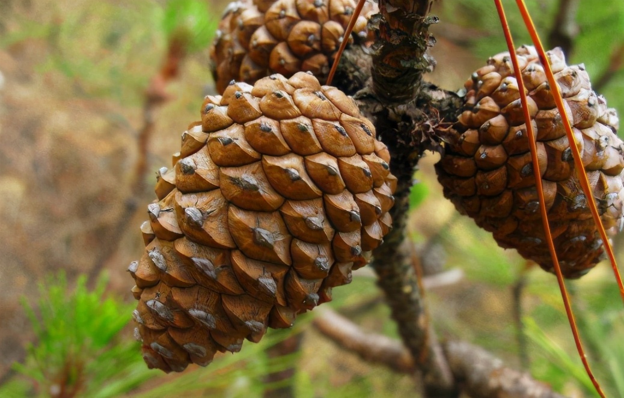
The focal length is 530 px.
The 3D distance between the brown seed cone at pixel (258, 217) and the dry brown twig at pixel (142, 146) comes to 232 mm.
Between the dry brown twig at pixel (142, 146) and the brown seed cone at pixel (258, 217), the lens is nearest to the brown seed cone.
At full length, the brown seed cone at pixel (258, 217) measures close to 84 mm.
